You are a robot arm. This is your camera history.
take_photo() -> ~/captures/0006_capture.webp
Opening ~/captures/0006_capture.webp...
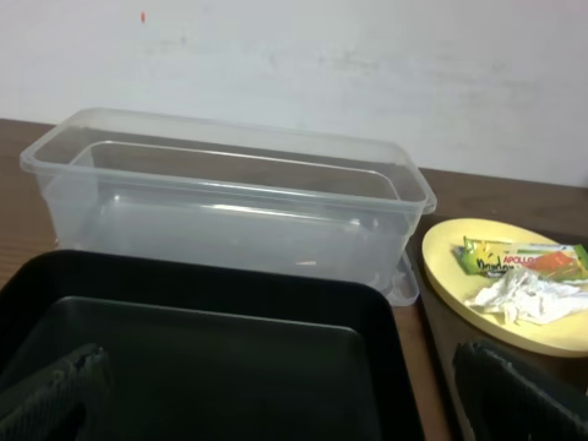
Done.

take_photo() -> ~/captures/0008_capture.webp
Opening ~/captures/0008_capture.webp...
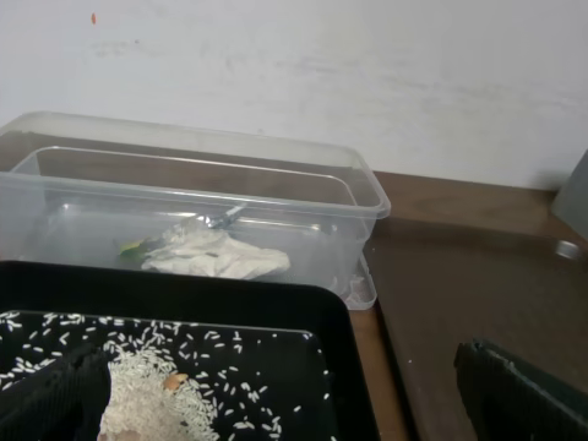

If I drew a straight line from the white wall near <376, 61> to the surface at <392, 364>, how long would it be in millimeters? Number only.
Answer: 415
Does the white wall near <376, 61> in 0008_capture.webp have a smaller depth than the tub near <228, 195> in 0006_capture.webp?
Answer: nope
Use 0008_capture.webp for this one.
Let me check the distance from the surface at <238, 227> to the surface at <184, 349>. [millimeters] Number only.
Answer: 98
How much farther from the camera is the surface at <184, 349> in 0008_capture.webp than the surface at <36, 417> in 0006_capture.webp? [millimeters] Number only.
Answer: 219
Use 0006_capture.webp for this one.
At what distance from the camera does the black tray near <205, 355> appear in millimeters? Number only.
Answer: 283
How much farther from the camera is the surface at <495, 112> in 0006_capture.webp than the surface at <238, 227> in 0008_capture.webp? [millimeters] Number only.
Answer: 284
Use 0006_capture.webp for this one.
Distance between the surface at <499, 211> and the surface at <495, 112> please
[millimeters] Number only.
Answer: 153
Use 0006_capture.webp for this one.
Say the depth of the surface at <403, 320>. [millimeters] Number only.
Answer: 342
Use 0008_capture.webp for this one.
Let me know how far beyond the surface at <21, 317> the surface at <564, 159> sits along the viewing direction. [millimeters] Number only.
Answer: 378
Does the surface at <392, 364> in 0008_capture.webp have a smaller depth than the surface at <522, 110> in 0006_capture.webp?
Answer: yep
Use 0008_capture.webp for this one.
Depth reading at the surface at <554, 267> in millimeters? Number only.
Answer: 473
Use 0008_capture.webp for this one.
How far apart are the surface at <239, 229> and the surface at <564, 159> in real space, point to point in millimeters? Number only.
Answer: 614
